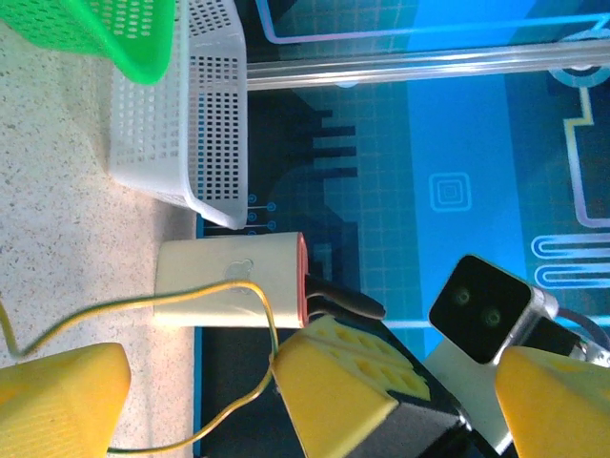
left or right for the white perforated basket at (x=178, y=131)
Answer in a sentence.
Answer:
Horizontally, the white perforated basket at (x=178, y=131) is offset from the gripper to the left.
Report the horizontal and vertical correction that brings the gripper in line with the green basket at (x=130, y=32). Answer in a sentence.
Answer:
Along its own axes, the gripper should go toward the green basket at (x=130, y=32) by 17.0 centimetres left and 8.0 centimetres up.
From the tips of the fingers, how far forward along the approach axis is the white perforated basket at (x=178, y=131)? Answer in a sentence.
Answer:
For the fingertips to be even with the white perforated basket at (x=178, y=131), the arm must advance 30.0 centimetres.
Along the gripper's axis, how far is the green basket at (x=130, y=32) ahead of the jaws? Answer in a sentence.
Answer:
Only counting the approach direction, the green basket at (x=130, y=32) is forward of the fingertip plane by 31.6 centimetres.
